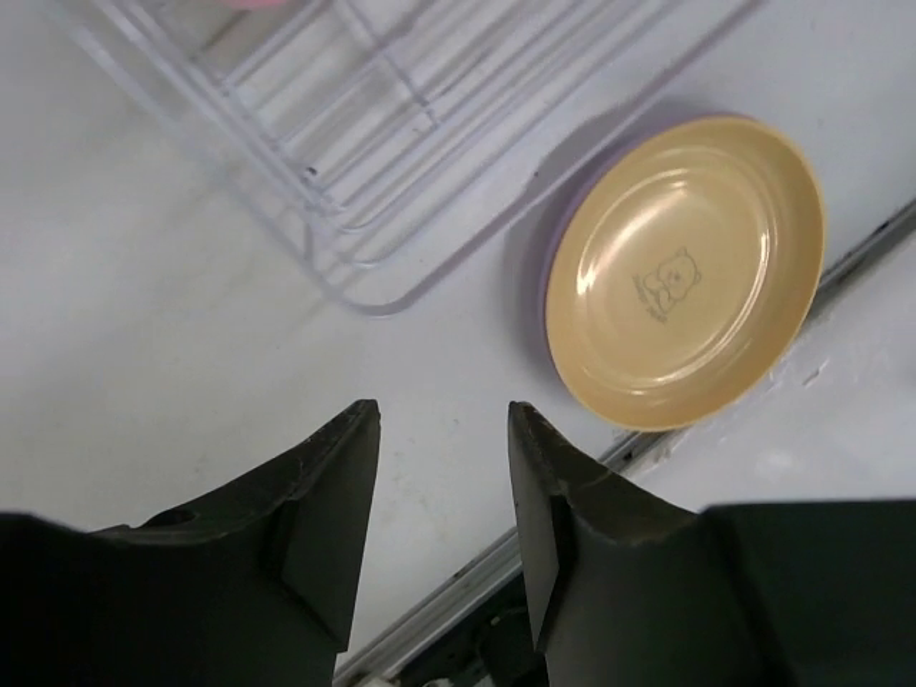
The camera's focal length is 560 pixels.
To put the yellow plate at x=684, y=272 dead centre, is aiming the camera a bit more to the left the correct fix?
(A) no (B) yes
A
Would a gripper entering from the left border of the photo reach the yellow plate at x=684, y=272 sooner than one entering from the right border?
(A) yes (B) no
B
